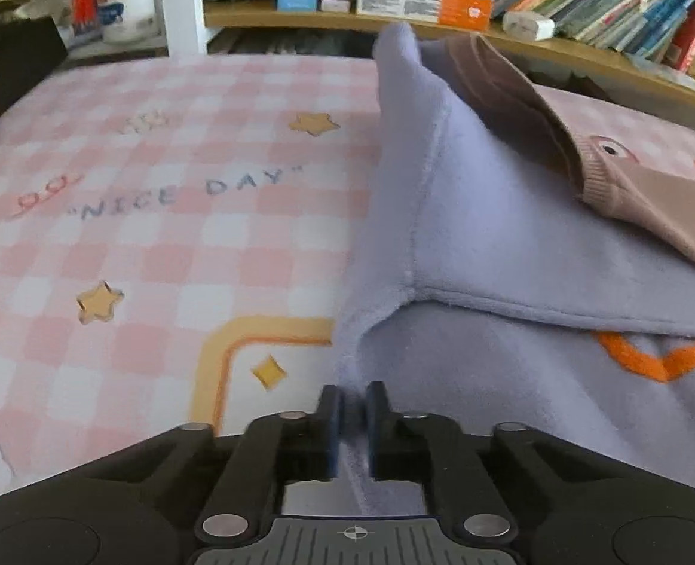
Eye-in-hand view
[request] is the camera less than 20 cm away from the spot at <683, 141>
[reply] no
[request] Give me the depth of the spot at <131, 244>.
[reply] 22.6 cm
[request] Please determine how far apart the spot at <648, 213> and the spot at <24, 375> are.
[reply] 33.5 cm
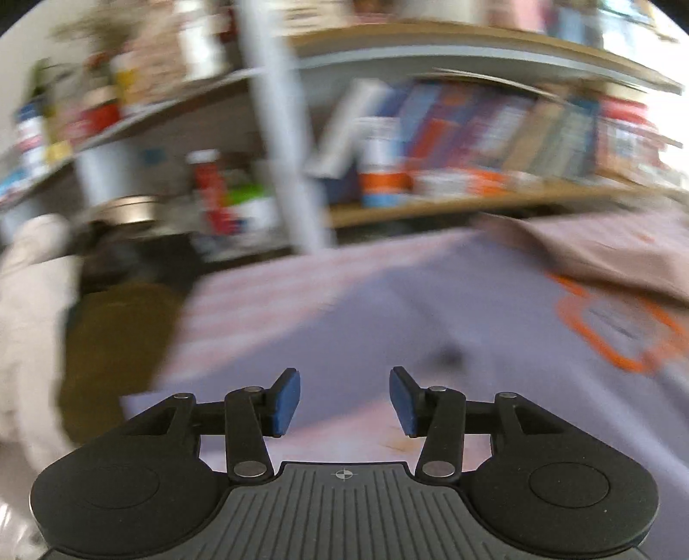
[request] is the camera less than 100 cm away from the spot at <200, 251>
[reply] yes
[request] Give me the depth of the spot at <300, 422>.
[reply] 23.6 cm
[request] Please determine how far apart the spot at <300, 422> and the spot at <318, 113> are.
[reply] 63.7 cm
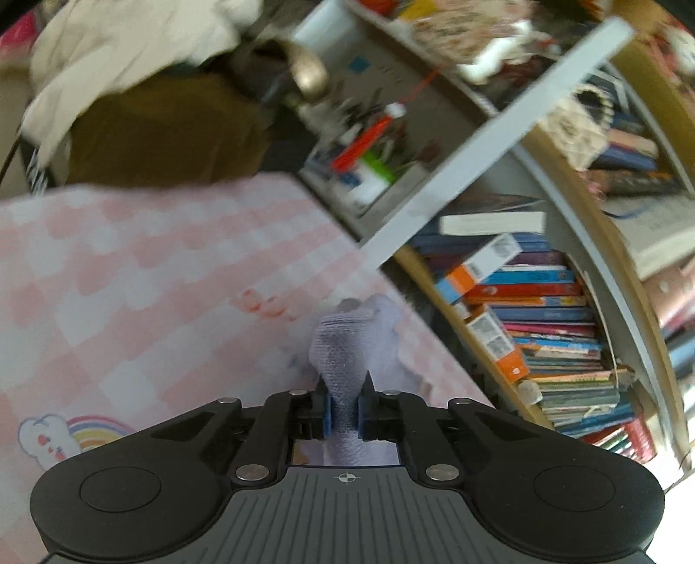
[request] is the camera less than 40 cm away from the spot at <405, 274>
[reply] no
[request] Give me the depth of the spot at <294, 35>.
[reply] 45.9 cm
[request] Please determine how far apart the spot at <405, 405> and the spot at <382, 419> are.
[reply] 0.8 cm
